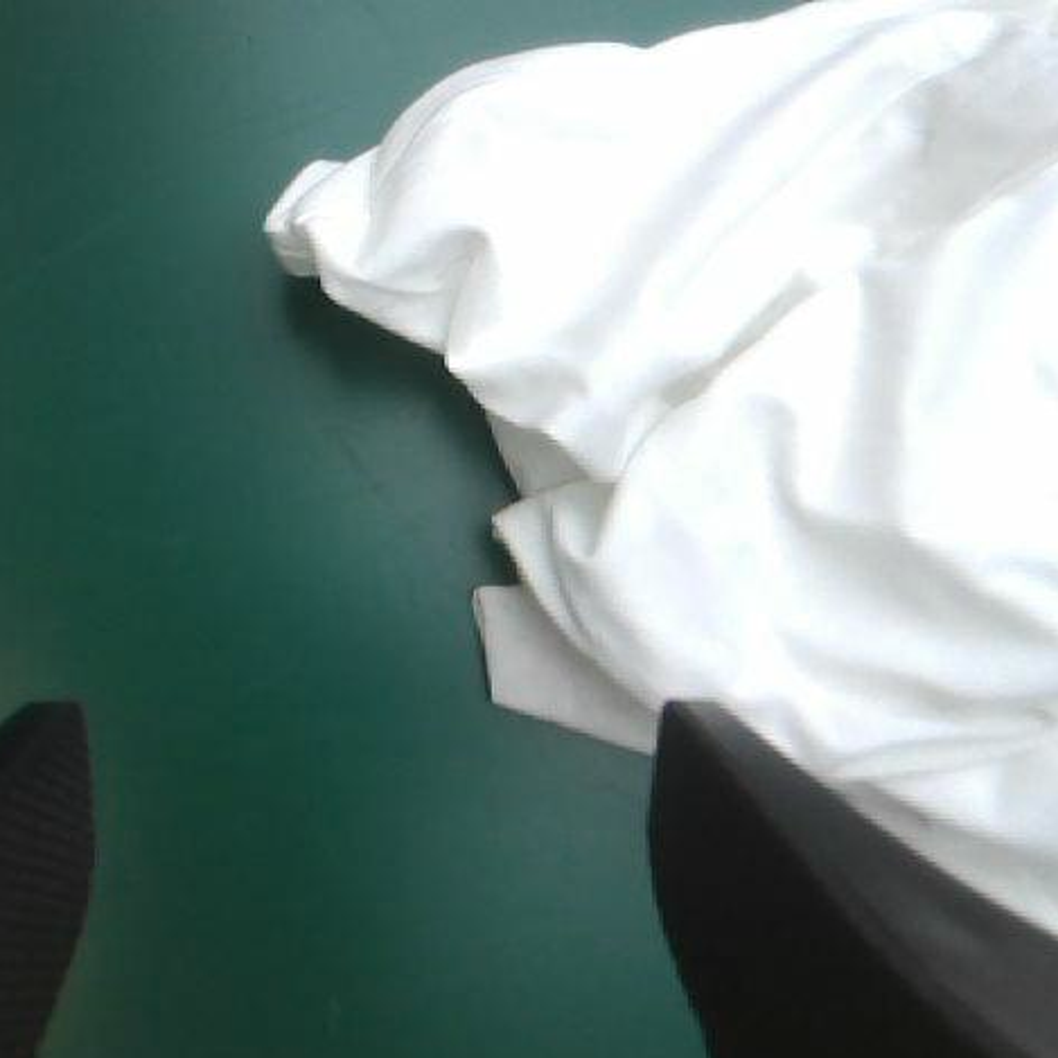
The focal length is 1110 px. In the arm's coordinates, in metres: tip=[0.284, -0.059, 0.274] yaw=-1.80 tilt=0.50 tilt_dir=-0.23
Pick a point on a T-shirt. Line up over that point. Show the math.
T-shirt: at (783, 384)
Spot straight below the gripper: (378, 695)
Error right in the image ≈ 0.104 m
Error up in the image ≈ 0.076 m
Image right, in the arm's axes = (cos(yaw), sin(yaw)) = (cos(-1.80), sin(-1.80)) = (-0.227, -0.974)
Image up, in the arm's axes = (-sin(yaw), cos(yaw)) = (0.974, -0.227)
Move = error right · image right + error up · image up = 0.104 · (-0.227, -0.974) + 0.076 · (0.974, -0.227) = (0.050, -0.119) m
Goal = tip + move = (0.284, -0.059) + (0.050, -0.119) = (0.334, -0.178) m
Distance to move = √(0.050² + (-0.119)²) = 0.129 m
Already lined up (within 0.02 m)? 0.129 ≥ 0.02, so no
